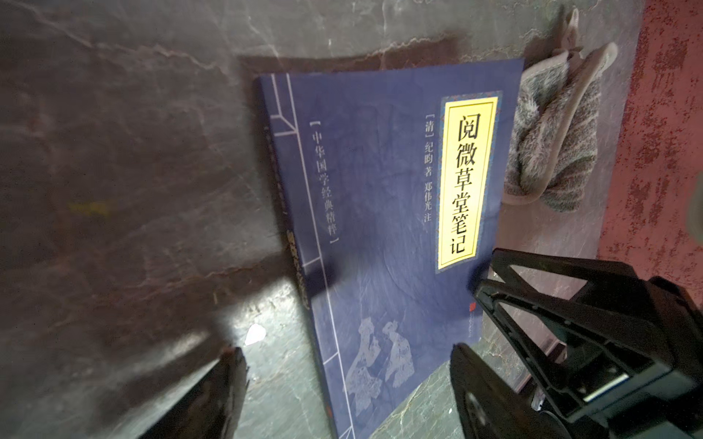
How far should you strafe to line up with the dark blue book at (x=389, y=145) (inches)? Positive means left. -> -0.8
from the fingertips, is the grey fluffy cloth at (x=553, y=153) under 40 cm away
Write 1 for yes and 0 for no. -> 1
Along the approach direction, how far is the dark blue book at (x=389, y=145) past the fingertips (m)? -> 0.057
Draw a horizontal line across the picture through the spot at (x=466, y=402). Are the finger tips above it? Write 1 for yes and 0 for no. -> 1
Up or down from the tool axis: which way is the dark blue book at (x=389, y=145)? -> up
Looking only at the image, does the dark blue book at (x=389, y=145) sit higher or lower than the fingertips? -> higher
